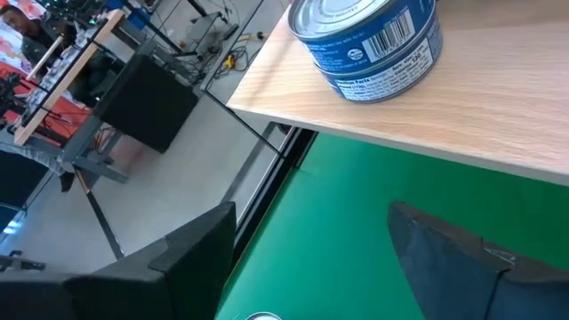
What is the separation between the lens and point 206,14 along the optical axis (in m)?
3.060

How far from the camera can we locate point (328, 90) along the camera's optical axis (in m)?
0.238

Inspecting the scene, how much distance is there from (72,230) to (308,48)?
11.578 feet

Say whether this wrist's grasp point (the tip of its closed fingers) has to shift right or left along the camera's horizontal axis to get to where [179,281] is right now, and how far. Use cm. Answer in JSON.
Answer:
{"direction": "left", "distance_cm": 3.3}

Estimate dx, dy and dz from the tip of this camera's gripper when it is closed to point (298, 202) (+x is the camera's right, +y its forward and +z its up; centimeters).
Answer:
(0.5, 27.7, -3.4)

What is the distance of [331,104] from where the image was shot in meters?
0.229

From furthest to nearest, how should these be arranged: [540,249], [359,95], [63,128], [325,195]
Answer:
[63,128] > [325,195] > [540,249] > [359,95]

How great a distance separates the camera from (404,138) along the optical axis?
0.591 ft

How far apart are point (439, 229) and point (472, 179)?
24.6cm

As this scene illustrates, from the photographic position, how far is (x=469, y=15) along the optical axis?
7.60 inches

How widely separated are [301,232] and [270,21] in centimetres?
246.6

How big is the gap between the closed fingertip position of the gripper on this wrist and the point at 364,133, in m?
0.107

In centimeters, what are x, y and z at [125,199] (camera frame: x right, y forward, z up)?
(-142.2, 252.2, -32.4)

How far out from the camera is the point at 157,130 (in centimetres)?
238.7

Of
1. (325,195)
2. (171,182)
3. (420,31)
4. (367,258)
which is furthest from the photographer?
(171,182)

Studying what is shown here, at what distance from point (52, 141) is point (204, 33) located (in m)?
1.724

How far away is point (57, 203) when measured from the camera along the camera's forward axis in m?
3.455

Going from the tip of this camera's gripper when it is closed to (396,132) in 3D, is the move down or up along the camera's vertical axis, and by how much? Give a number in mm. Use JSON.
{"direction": "up", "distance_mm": 38}

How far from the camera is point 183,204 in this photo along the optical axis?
200.0 cm

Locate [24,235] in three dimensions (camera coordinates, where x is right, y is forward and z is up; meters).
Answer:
(-3.309, 3.589, -0.911)

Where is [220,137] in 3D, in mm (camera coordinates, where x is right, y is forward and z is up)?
(-492, 2113, 187)

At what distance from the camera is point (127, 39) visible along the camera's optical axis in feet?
7.958

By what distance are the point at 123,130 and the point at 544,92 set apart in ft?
8.201

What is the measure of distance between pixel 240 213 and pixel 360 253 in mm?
184

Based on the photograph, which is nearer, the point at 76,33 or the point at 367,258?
the point at 367,258

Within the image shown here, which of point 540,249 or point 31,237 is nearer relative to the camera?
point 540,249
